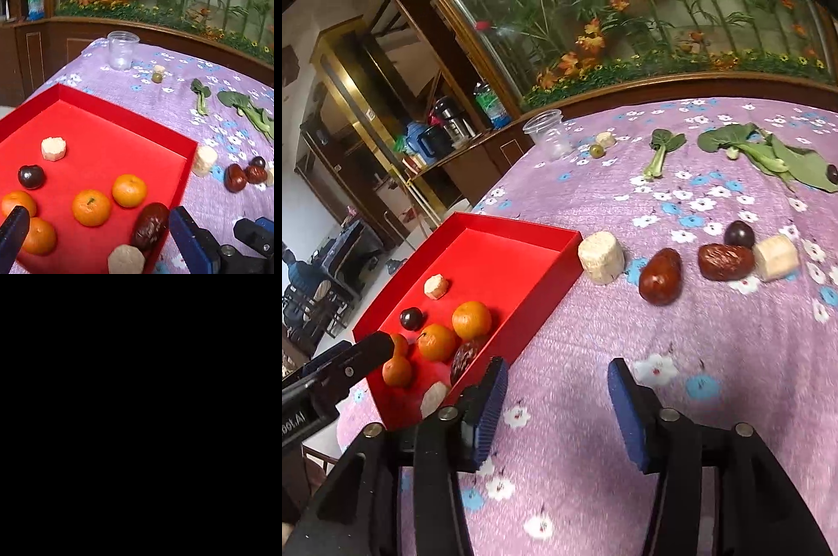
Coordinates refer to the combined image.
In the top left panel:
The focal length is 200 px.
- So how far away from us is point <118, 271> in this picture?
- About 138 millimeters.
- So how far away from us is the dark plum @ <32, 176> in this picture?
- About 186 millimeters.
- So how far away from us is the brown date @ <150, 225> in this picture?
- About 171 millimeters.
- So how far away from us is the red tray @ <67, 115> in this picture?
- About 299 millimeters.
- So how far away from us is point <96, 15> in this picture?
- About 1182 millimeters.
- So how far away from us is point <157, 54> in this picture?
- About 633 millimeters.
